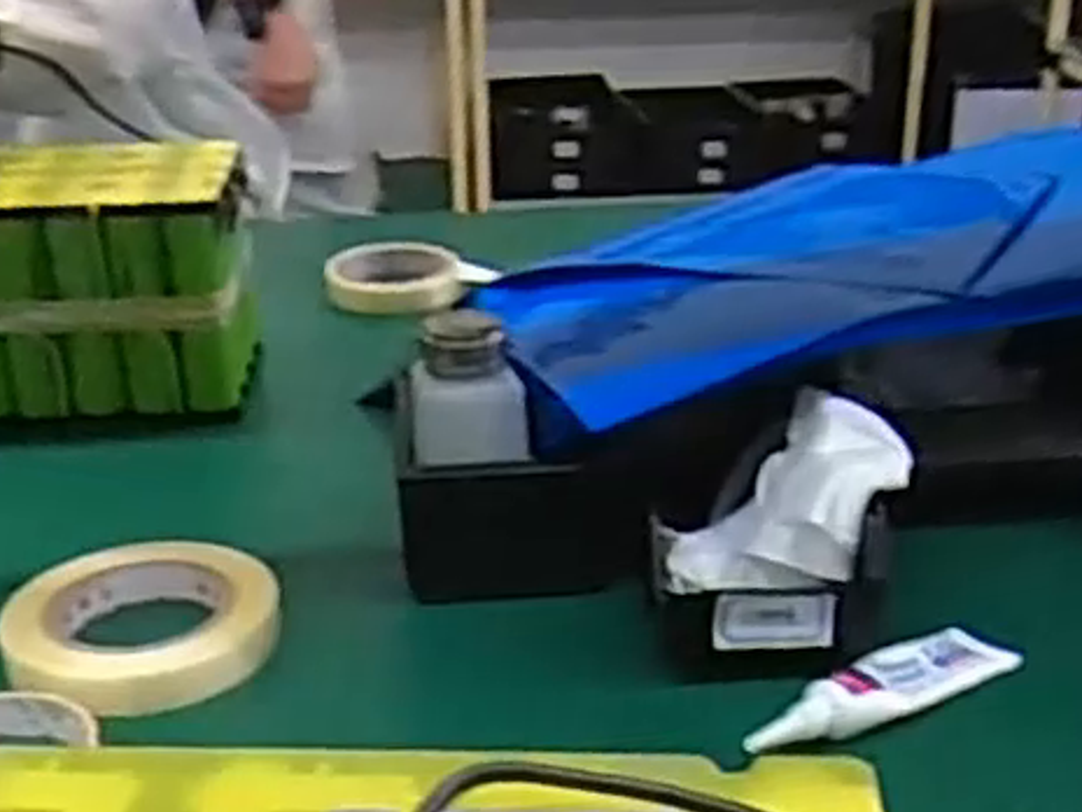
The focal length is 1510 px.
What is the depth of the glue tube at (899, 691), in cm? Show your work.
Opposite edges: (742, 748), (1009, 649)
Real span ≈ 12.2 cm
Span in pixels = √((1009 − 742)² + (748 − 649)²) = 285 px
Distance from the camera = focal length × real span / span in pixels = 1510 × 12.2 / 285 = 64.6 cm
